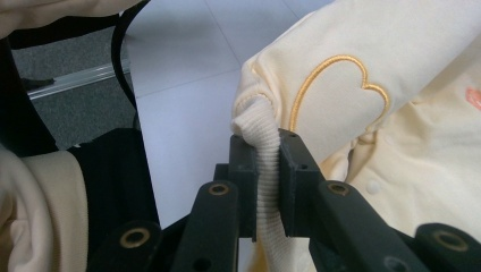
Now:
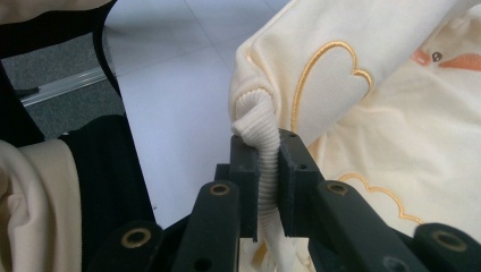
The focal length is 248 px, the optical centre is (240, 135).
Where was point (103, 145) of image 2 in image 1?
[115, 165]
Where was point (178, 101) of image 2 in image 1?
[201, 132]
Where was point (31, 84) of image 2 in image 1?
[46, 75]
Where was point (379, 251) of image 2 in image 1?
on the gripper
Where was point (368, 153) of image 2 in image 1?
[416, 215]
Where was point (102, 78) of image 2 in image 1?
[117, 74]
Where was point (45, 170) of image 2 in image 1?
[53, 190]
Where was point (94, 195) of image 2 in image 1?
[103, 223]
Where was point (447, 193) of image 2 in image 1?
out of view
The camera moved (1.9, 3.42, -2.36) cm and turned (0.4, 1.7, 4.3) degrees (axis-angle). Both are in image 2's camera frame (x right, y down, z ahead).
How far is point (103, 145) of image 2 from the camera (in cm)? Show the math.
Same point in image 1: (115, 165)
Lens distortion: small
Without the rotation = (115, 165) rotated by (-0.4, -1.7, -4.3) degrees = (108, 177)
Disparity in y = 177 − 145 = 32 px
Pixels from centre = 177 − 135 = 42 px
Depth = (focal length × move down − pixels from centre × move ahead) ÷ disparity = (248 × 3.42 − 42 × (-2.36)) ÷ 32 = (848.16 − (-99.12)) ÷ 32 = 947.28 ÷ 32 = 29.6 cm
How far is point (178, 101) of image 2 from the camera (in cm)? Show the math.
Same point in image 1: (201, 132)
Lens distortion: small
Without the rotation = (201, 132) rotated by (-0.4, -1.7, -4.3) degrees = (193, 137)
Disparity in y = 137 − 101 = 36 px
Pixels from centre = 137 − 135 = 2 px
Depth = (focal length × move down − pixels from centre × move ahead) ÷ disparity = (248 × 3.42 − 2 × (-2.36)) ÷ 36 = (848.16 − (-4.72)) ÷ 36 = 852.88 ÷ 36 = 23.7 cm
